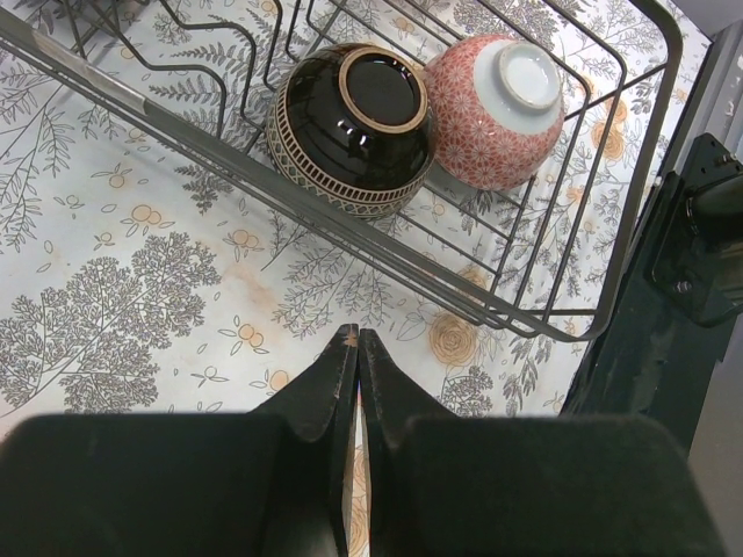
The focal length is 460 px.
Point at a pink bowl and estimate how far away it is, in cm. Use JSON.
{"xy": [493, 86], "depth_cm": 29.3}
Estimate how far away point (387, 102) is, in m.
0.249
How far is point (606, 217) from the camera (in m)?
0.409
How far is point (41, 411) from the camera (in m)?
0.239
